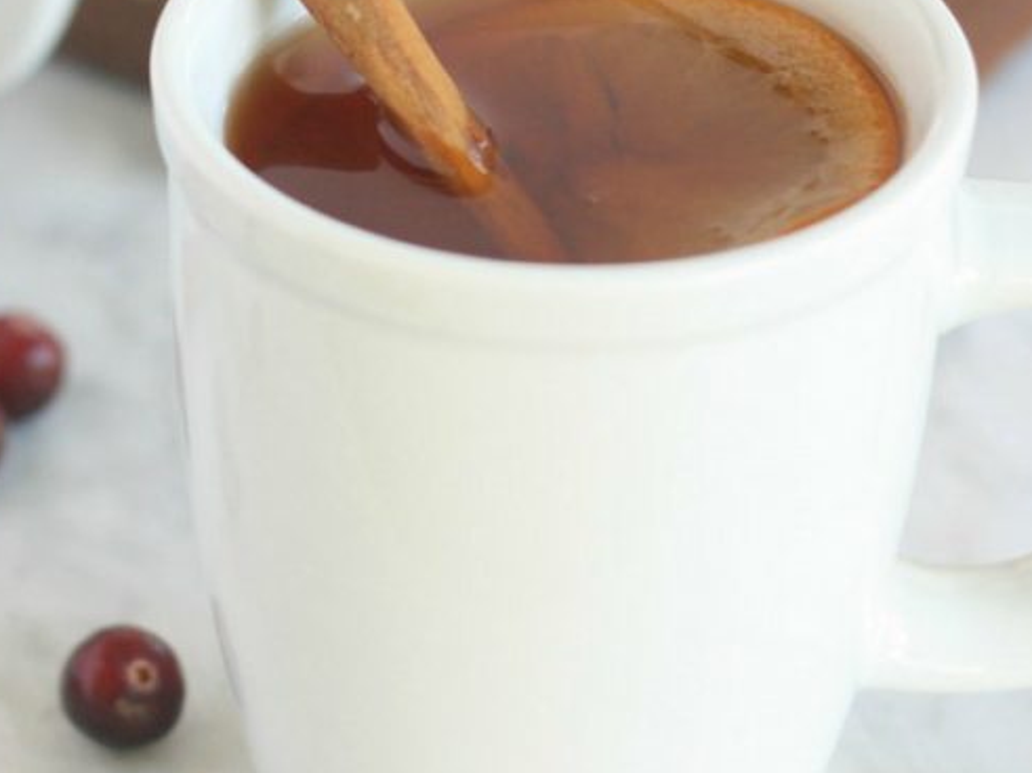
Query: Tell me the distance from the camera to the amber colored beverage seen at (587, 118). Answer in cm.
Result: Roughly 40.8 cm from the viewpoint.
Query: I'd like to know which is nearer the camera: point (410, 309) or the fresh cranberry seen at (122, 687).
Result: Point (410, 309) is the nearer one.
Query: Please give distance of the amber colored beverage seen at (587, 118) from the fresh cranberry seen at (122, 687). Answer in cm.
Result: My estimate is 8.8 cm.
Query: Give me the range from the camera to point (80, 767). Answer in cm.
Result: Point (80, 767) sits about 44.9 cm away.
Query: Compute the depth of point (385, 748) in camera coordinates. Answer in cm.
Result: It's roughly 40.8 cm from the lens.
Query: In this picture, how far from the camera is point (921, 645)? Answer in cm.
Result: I'd estimate 42.0 cm.
